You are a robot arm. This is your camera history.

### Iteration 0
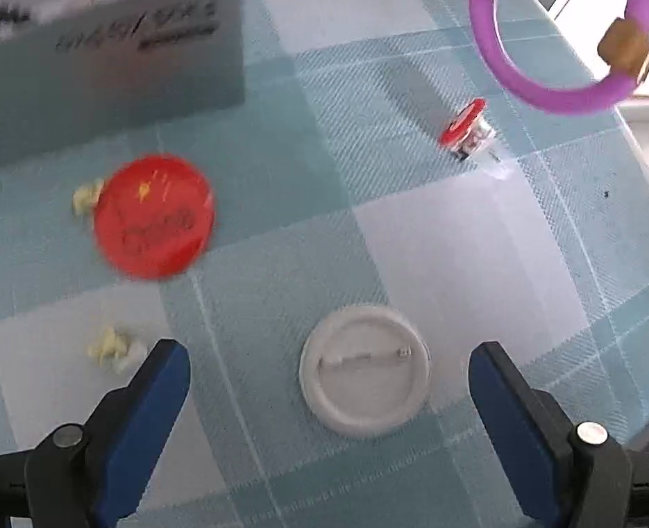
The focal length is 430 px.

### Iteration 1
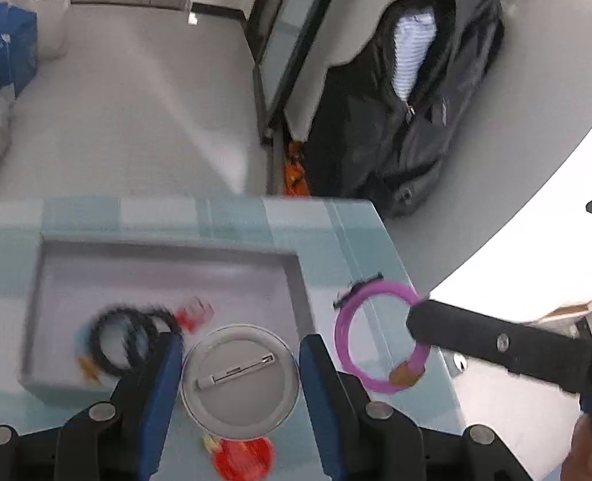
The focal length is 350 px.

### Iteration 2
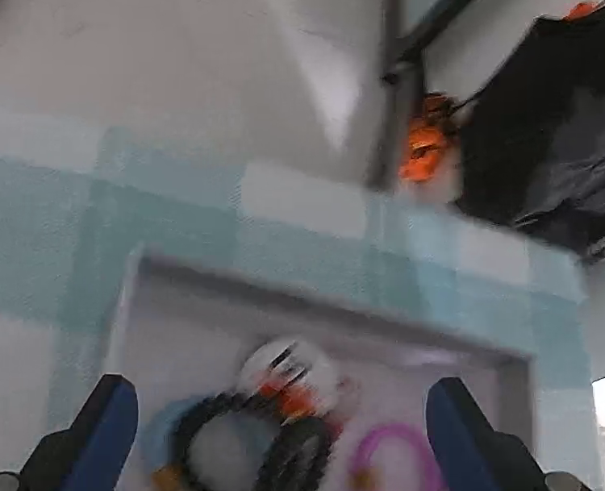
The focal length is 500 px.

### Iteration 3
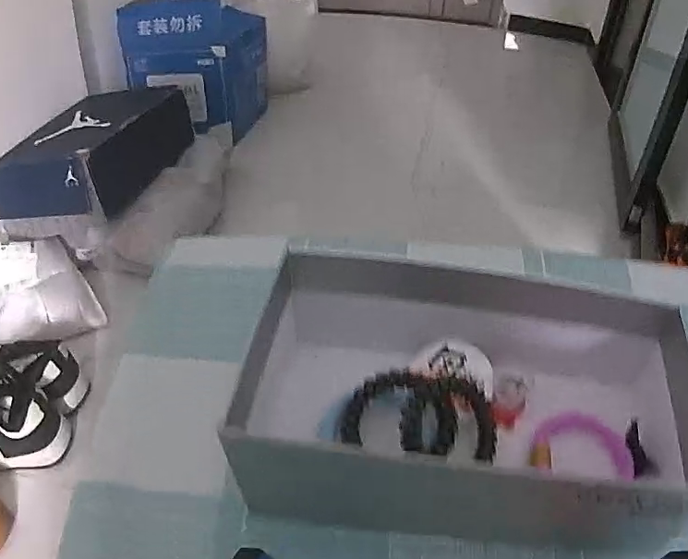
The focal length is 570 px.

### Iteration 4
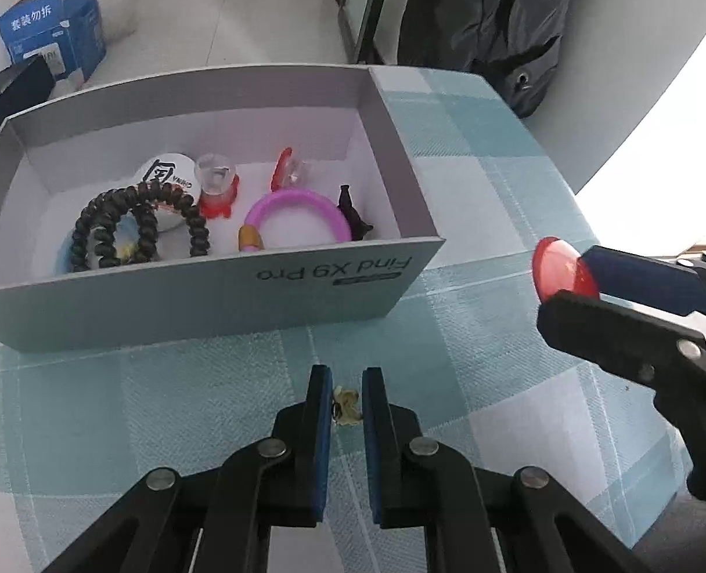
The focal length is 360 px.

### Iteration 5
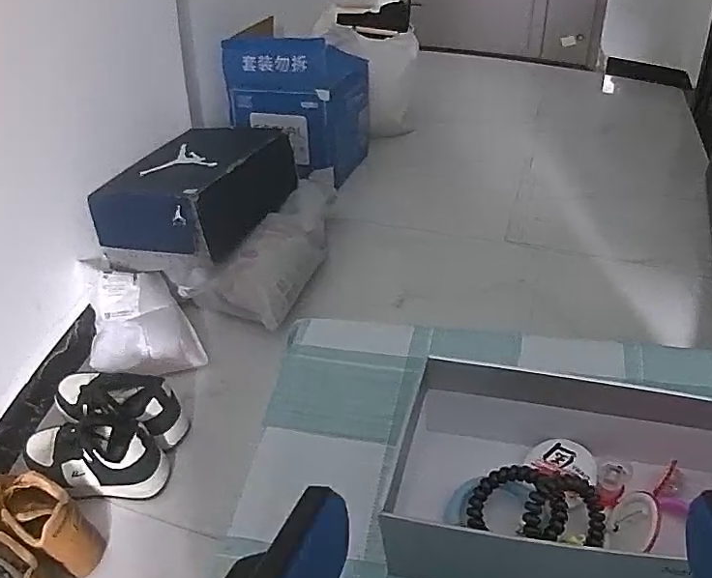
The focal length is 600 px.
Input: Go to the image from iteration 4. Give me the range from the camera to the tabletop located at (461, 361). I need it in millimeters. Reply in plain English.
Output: I'd estimate 155mm.
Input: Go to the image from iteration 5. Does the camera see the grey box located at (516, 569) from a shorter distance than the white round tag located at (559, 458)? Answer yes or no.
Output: Yes
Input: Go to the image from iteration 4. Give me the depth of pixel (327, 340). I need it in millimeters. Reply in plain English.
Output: Pixel (327, 340) sits about 148mm away.
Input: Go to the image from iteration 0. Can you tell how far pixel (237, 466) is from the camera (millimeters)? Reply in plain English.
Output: Estimated at 120mm.
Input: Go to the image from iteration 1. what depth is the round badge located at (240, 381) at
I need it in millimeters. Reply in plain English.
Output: It's roughly 113mm from the lens.
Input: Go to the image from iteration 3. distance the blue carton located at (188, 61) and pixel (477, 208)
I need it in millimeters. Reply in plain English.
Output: Roughly 733mm in a straight line.
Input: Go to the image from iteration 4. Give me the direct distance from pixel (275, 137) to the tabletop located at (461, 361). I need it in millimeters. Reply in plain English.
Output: Best guess: 139mm.
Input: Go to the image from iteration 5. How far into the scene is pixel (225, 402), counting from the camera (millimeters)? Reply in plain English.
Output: It's 930mm away.
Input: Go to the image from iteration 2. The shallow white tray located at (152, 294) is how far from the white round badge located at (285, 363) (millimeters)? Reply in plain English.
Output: Around 67mm, point to point.
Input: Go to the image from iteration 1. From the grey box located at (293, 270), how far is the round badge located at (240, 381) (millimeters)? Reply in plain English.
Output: approx 146mm
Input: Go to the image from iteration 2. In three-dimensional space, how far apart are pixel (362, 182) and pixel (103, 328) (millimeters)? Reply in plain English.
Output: They're about 762mm apart.
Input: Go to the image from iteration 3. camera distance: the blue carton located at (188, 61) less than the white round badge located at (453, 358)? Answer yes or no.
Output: No
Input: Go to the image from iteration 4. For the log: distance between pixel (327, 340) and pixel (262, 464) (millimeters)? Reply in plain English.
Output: The distance is about 79mm.
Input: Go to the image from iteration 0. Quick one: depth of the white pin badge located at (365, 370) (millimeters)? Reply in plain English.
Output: I'd estimate 132mm.
